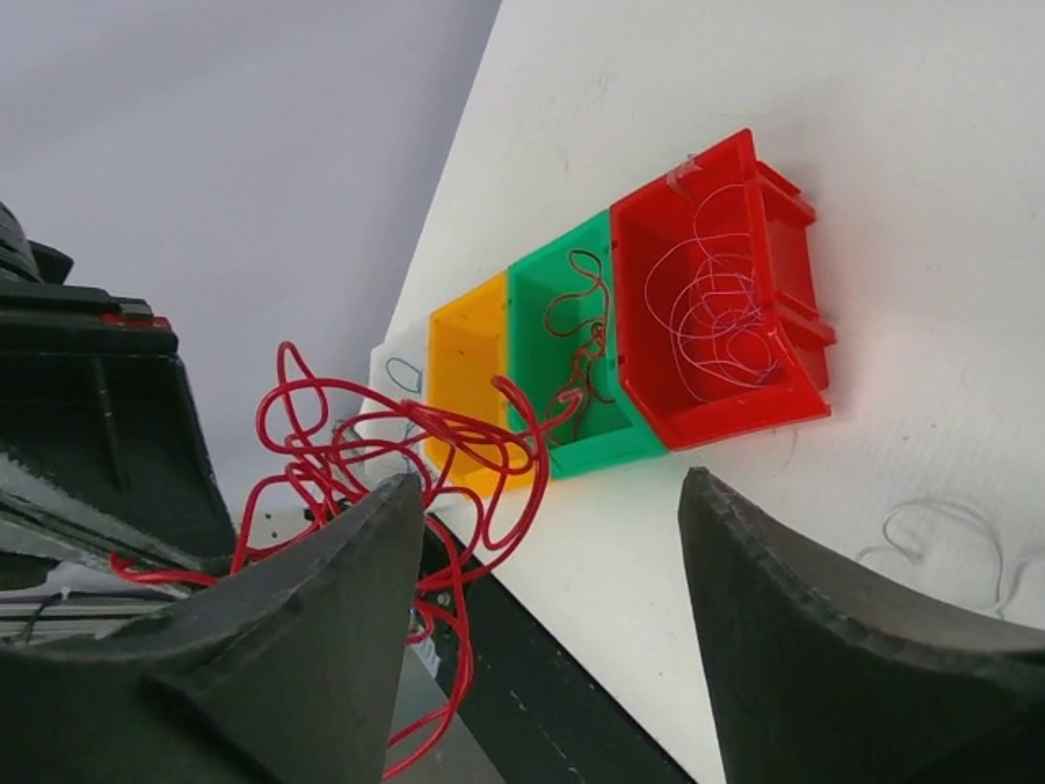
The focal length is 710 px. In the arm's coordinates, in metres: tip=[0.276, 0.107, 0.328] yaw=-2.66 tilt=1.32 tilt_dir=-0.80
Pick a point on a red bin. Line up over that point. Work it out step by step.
Red bin: pixel (722, 335)
Spot straight below the gripper: (1024, 560)
Error right in the image ≈ -0.157 m
Error up in the image ≈ 0.168 m
Image right, in the arm's axes = (cos(yaw), sin(yaw)) = (cos(-2.66), sin(-2.66)) = (-0.886, -0.463)
Image up, in the arm's axes = (-sin(yaw), cos(yaw)) = (0.463, -0.886)
Move = error right × image right + error up × image up = -0.157 × (-0.886, -0.463) + 0.168 × (0.463, -0.886) = (0.217, -0.076) m
Target = tip + move = (0.276, 0.107) + (0.217, -0.076) = (0.493, 0.031) m
Length of the move = √(0.217² + (-0.076)²) = 0.230 m
Lined up before moving (within 0.02 m)? 0.230 ≥ 0.02, so no
